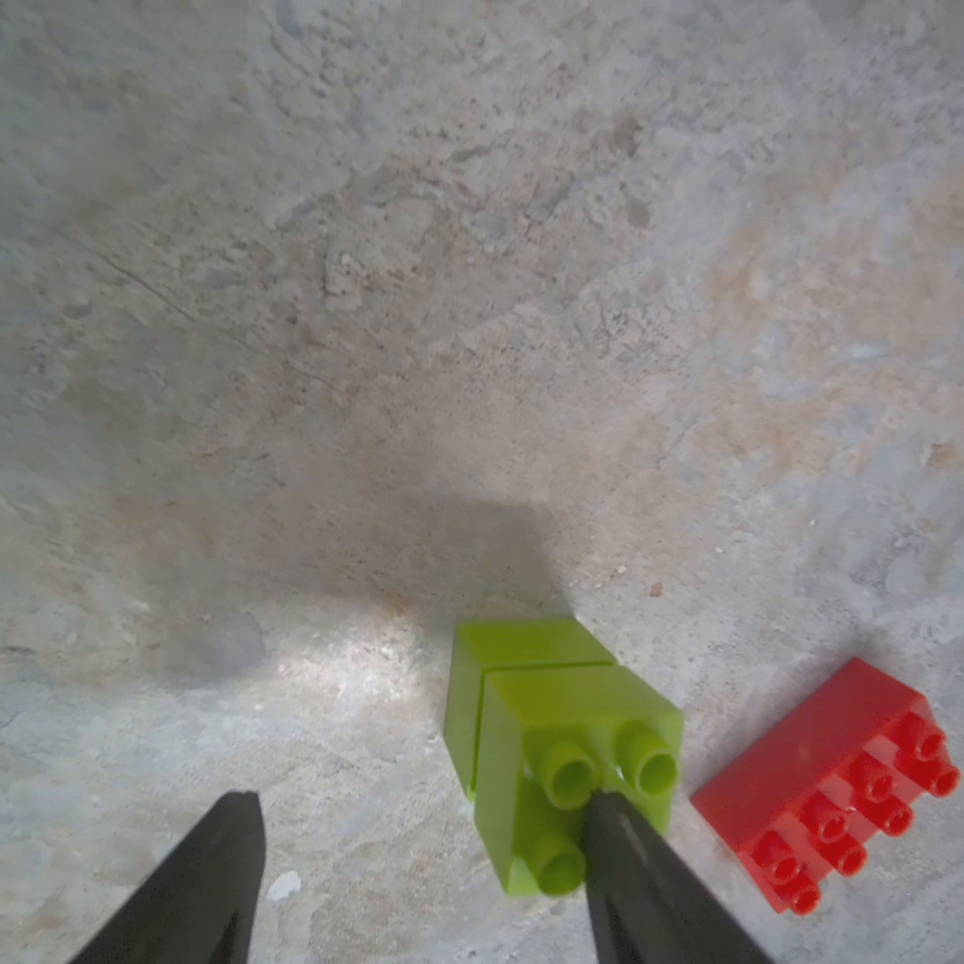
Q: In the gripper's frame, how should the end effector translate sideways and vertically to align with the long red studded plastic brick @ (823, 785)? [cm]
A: It's 10.3 cm to the right and 3.5 cm down in the gripper's frame.
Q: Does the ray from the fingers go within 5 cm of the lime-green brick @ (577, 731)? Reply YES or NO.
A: YES.
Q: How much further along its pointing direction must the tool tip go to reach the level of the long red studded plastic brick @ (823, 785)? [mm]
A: Around 32 mm to go.
